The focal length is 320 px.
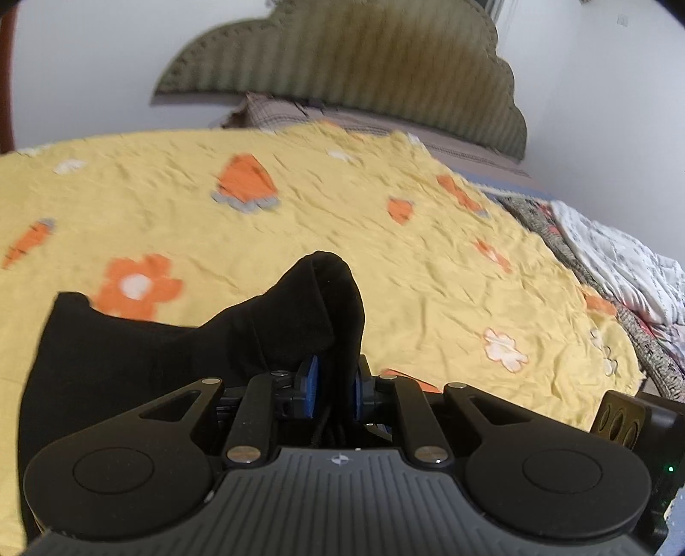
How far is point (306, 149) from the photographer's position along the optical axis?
24.38 inches

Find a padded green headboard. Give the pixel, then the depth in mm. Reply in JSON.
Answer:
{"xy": [342, 55], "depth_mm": 1022}

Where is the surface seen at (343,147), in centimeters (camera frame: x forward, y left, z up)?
(68.6, -0.8, 32.3)

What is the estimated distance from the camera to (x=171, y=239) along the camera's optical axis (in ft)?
1.040

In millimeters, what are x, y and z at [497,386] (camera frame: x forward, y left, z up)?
(293, -164, -104)

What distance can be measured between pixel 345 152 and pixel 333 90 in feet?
2.264

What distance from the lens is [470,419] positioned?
0.234ft

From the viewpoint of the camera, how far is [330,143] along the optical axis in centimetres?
68.8

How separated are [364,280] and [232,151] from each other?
376mm

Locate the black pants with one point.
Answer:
[171, 355]

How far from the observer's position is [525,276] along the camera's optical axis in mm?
495

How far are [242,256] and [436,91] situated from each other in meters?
1.413

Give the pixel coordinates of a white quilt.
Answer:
(620, 256)

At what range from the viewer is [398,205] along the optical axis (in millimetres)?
530

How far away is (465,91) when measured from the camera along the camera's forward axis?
1.289 metres

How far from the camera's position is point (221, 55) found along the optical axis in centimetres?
87.9

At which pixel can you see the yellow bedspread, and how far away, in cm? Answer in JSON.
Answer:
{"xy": [385, 214], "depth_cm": 49.0}

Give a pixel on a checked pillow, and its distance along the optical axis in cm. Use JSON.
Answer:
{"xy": [274, 111], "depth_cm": 89.9}

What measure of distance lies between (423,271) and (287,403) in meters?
0.336

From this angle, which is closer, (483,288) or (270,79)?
(483,288)

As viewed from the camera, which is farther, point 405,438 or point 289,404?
point 289,404

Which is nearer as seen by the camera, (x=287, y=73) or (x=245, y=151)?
(x=245, y=151)
